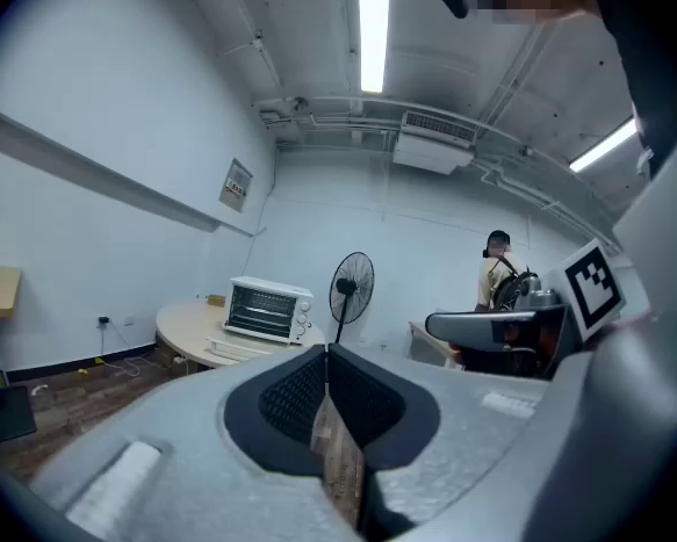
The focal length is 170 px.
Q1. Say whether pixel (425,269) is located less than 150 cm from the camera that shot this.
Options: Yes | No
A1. No

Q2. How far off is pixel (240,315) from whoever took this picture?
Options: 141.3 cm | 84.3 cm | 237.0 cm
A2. 84.3 cm

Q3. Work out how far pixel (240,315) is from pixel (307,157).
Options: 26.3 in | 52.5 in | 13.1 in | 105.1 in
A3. 105.1 in

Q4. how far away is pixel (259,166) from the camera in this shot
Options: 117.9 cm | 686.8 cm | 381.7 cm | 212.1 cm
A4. 212.1 cm

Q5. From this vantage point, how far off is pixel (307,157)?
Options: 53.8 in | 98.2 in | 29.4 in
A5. 98.2 in

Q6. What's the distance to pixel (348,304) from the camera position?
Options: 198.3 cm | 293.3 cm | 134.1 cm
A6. 198.3 cm

